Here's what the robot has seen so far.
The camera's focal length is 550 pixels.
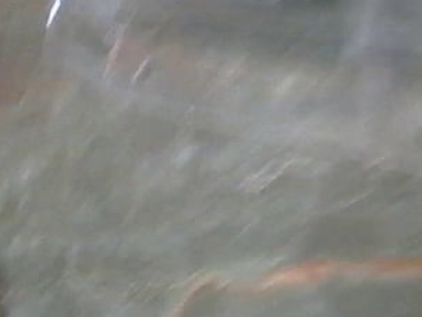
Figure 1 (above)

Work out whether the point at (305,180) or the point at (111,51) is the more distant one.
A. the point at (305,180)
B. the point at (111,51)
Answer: B.
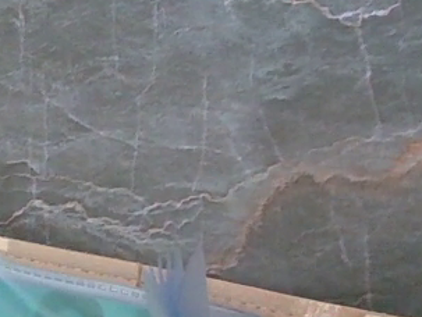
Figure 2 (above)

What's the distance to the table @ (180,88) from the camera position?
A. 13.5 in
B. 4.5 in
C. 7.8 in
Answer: B.
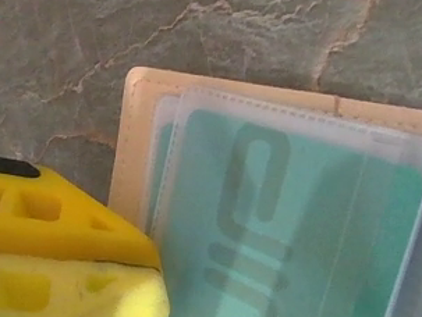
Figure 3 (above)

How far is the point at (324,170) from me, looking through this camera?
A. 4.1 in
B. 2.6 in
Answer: A.
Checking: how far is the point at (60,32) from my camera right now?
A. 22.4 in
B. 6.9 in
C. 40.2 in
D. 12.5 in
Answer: B.
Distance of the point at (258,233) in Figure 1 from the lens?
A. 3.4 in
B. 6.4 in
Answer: B.
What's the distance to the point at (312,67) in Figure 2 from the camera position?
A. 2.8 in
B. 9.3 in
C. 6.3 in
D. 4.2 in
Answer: D.
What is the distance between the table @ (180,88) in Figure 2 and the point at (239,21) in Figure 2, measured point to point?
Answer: 0.7 in
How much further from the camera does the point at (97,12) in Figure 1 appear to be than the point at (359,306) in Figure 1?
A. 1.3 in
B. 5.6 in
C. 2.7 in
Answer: C.
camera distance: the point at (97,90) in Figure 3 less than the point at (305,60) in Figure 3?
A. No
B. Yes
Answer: A.
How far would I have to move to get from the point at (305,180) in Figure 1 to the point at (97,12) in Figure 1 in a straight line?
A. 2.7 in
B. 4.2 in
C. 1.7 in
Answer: B.
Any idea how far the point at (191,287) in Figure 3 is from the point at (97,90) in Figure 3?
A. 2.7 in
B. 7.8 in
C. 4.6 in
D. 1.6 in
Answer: A.
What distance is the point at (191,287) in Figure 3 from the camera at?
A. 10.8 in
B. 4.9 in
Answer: B.
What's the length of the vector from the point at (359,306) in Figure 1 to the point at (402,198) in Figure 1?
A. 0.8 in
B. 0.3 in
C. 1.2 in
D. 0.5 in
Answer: C.
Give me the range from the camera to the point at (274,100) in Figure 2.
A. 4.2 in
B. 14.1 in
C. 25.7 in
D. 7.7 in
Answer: A.
